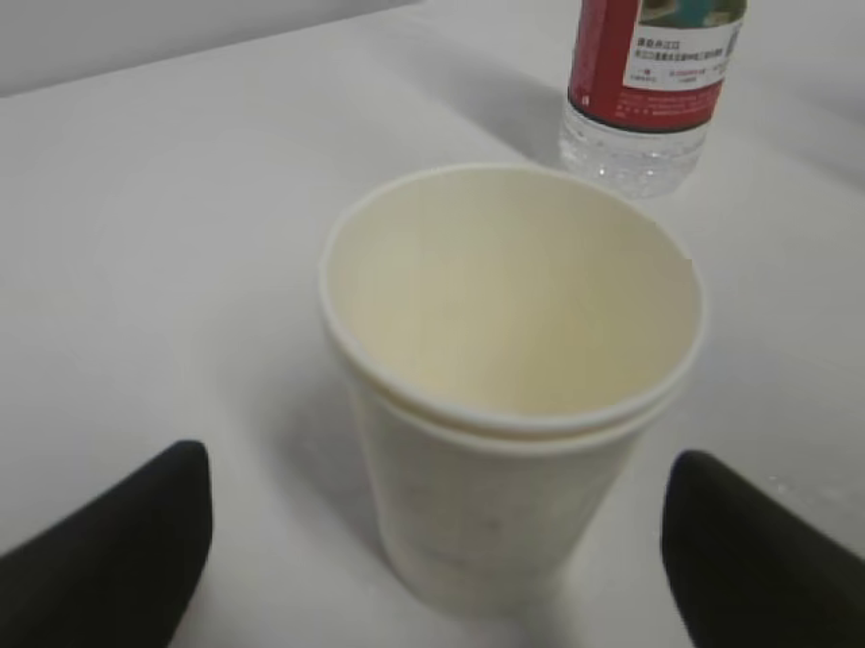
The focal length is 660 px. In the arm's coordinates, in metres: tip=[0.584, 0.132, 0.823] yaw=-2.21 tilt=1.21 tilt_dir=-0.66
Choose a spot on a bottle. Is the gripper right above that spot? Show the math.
Bottle: pixel (650, 57)
Going straight down, the gripper lands at: (432, 584)
Gap right in the image ≈ 0.078 m
Gap up in the image ≈ 0.183 m
Image right, in the arm's axes = (cos(yaw), sin(yaw)) = (cos(-2.21), sin(-2.21)) = (-0.597, -0.803)
Image up, in the arm's axes = (-sin(yaw), cos(yaw)) = (0.803, -0.597)
Move = gap right × image right + gap up × image up = 0.078 × (-0.597, -0.803) + 0.183 × (0.803, -0.597) = (0.100, -0.172) m
Goal = tip + move = (0.584, 0.132) + (0.100, -0.172) = (0.684, -0.040) m
Distance to move = √(0.100² + (-0.172)²) = 0.199 m
Lined up (within 0.02 m)? 0.199 ≥ 0.02, so no
